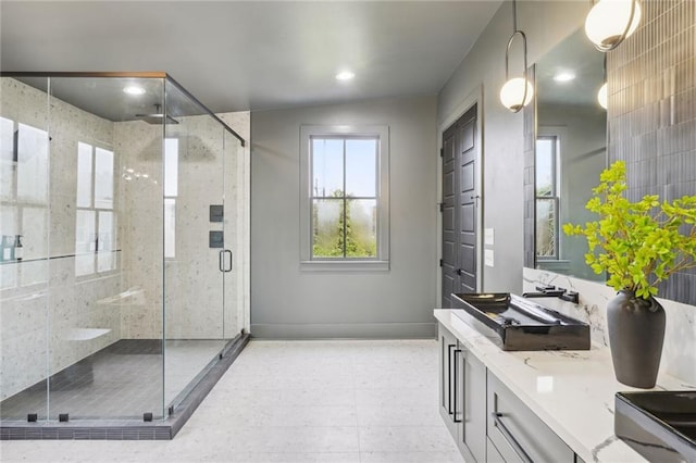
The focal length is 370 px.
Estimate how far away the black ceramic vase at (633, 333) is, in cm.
114.2
